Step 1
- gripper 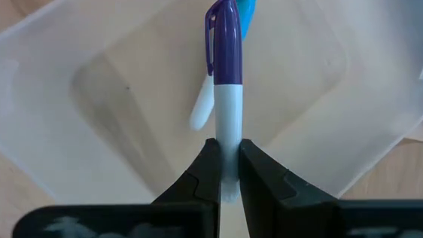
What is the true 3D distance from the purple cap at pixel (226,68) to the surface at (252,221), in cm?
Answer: 6.1
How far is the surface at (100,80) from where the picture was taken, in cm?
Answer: 14.0
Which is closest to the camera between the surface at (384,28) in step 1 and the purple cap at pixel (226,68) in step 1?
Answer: purple cap at pixel (226,68) in step 1
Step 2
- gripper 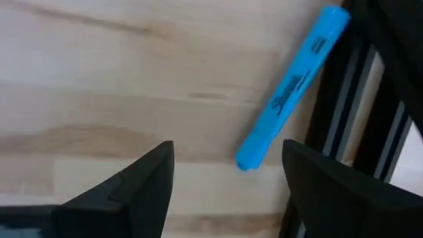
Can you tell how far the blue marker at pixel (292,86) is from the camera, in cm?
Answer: 15.6
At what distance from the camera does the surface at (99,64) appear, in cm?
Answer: 13.6
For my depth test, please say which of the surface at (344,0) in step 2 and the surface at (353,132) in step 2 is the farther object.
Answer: surface at (353,132) in step 2
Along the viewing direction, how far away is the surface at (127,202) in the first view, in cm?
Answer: 15.3
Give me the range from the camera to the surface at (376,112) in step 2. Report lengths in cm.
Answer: 17.7
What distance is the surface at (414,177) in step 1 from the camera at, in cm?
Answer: 16.7
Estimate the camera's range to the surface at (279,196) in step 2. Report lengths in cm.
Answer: 19.5
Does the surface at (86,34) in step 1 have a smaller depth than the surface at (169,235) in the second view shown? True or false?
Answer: true
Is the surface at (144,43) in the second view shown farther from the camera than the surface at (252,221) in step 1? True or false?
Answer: true
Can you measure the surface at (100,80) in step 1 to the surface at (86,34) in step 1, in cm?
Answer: 2.6
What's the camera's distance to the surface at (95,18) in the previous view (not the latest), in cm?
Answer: 13.6
